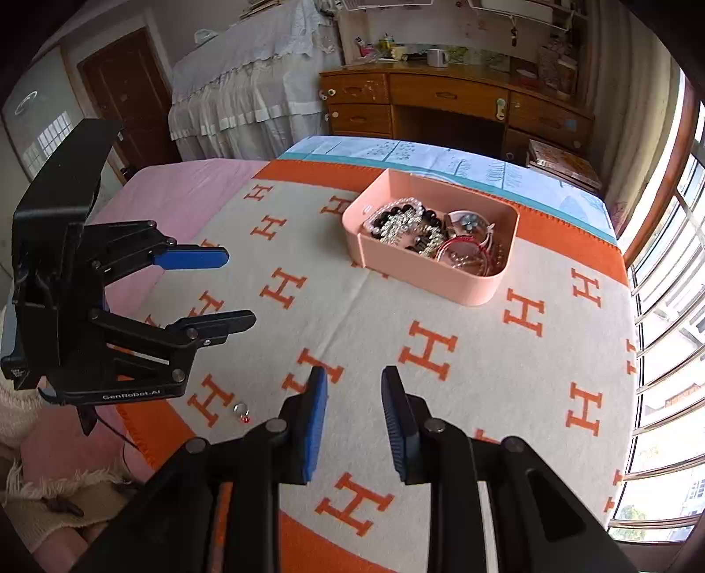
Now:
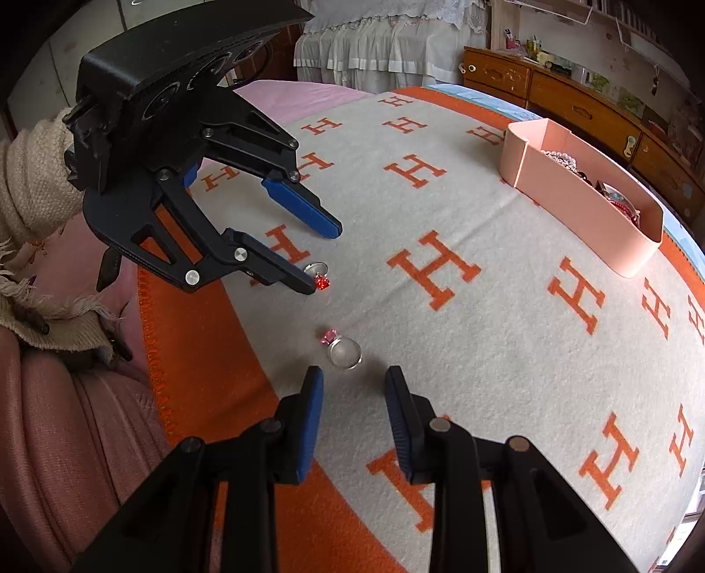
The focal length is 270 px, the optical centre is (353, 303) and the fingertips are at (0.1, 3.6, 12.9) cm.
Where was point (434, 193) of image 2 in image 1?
[299, 309]
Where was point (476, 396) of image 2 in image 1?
[360, 455]
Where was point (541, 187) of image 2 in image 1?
[385, 263]
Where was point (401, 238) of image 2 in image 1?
[285, 364]
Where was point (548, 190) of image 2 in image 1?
[391, 264]
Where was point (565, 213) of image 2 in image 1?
[410, 277]
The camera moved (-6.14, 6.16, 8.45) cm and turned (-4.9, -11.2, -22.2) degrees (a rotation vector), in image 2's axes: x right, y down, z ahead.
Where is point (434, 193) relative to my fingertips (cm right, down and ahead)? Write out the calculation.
Match in image 1: (299, 309)
Lens distortion: too large to triangulate
Depth ≈ 20.1 cm
Right of the camera ≈ 6.6 cm
Down from the camera ≈ -9.0 cm
Offset = (right, down, depth) − fingertips = (6.6, -9.0, 20.1) − (0.1, 3.6, 12.9) = (6.5, -12.6, 7.2) cm
Between the fingers? no
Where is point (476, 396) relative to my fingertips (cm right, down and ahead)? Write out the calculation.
Match in image 1: (360, 455)
Lens distortion: too large to triangulate
Depth ≈ 11.9 cm
Right of the camera ≈ 6.1 cm
Down from the camera ≈ 4.6 cm
Offset = (right, down, depth) − fingertips = (6.1, 4.6, 11.9) − (0.1, 3.6, 12.9) = (6.0, 1.0, -1.0) cm
Between the fingers? no
